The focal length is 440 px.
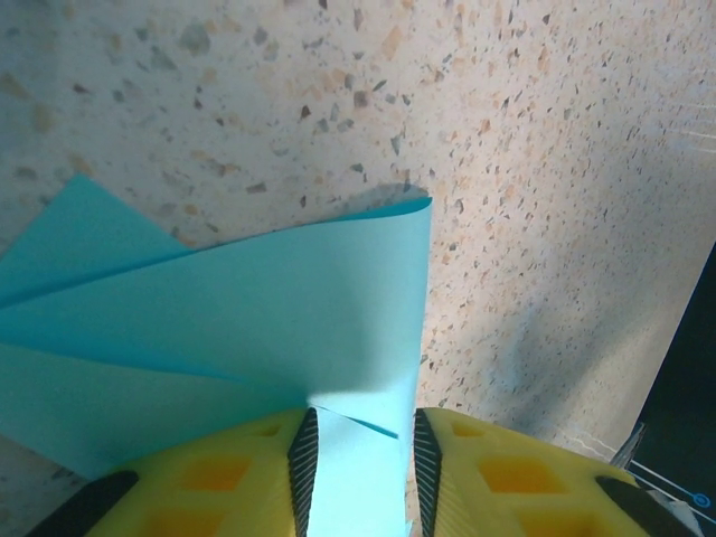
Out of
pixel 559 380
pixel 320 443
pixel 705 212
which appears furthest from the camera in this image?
pixel 705 212

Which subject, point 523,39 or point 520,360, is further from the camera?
point 520,360

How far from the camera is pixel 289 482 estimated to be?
7.5cm

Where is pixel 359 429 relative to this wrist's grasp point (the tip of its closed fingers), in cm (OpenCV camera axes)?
(-0.1, 0.5, 1.3)

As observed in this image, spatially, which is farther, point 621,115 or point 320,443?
point 621,115

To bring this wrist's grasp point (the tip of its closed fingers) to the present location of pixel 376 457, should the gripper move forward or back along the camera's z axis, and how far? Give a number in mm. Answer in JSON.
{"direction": "forward", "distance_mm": 24}

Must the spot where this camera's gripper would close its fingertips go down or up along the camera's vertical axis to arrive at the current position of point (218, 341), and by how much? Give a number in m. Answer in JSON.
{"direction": "up", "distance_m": 0.022}

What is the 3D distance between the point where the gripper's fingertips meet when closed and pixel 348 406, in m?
0.008

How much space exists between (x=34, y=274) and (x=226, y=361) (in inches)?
1.23

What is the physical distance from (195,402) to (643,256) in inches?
10.86

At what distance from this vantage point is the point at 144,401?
0.213 ft

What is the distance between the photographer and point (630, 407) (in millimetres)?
458

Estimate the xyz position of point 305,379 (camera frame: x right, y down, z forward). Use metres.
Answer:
(-0.010, 0.022, 0.087)

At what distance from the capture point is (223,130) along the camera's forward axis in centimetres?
6.0

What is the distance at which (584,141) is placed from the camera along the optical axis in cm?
14.3

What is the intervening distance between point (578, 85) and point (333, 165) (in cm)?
9.4

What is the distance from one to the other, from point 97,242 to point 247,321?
2.7 centimetres

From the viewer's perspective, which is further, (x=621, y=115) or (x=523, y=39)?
(x=621, y=115)

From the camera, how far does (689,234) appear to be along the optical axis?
0.342 meters

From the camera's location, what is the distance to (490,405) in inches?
6.58

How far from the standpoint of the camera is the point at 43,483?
0.060 m

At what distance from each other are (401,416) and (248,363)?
0.057 metres

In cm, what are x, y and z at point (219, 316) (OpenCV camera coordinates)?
(-2.2, 0.8, 6.9)

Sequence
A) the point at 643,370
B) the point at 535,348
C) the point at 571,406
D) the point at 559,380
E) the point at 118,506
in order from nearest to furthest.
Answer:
the point at 118,506, the point at 535,348, the point at 559,380, the point at 571,406, the point at 643,370

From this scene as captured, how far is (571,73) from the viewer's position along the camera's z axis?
0.122 m

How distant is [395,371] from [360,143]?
0.057 m

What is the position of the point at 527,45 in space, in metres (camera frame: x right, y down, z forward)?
(0.040, -0.053, 0.103)
